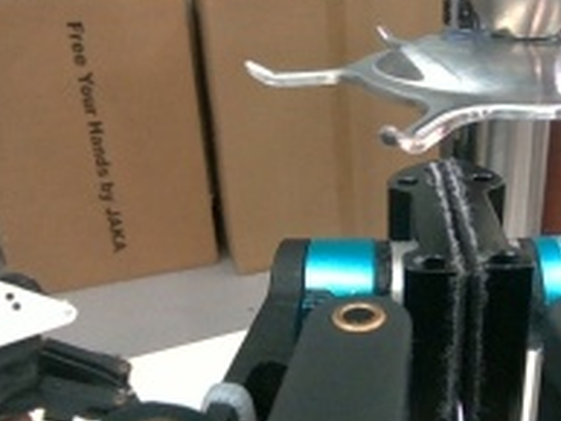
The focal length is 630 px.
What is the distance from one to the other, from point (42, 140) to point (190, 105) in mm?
422

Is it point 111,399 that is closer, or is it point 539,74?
point 539,74

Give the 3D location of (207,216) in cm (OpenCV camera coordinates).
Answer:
(-22.9, 1.8, 212.8)

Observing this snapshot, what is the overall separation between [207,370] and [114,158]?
4.530ft

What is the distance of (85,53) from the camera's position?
1837 millimetres

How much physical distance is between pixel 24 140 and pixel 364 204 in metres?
1.054

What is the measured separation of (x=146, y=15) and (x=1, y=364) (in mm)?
1618

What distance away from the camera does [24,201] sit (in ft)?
6.457

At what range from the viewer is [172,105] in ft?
6.419

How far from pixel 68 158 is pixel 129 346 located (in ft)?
1.895

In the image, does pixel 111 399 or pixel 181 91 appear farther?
pixel 181 91

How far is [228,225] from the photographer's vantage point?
81.48 inches

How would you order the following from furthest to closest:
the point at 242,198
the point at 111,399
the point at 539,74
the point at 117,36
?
the point at 242,198
the point at 117,36
the point at 111,399
the point at 539,74

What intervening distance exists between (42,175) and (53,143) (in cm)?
10.3

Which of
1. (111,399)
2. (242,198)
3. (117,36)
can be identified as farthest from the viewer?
(242,198)

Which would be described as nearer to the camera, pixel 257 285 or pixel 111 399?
pixel 111 399

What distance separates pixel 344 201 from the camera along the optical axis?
2.138 metres

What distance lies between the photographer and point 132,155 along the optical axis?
198.4 centimetres

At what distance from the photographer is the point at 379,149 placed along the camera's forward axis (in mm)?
2098

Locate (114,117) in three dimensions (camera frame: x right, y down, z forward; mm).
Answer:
(-474, -273, 1927)

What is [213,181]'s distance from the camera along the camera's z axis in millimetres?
2152

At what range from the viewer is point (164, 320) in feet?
6.267

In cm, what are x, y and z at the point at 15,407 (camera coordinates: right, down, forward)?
(-14.4, 10.9, 37.9)
